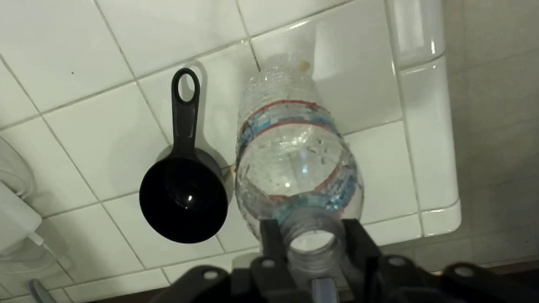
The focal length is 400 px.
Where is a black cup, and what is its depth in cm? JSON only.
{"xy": [184, 202], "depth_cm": 43.1}
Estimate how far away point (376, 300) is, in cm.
13.1
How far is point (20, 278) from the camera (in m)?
0.552
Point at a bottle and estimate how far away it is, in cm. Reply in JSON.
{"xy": [299, 183], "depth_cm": 18.3}
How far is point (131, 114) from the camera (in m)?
0.390
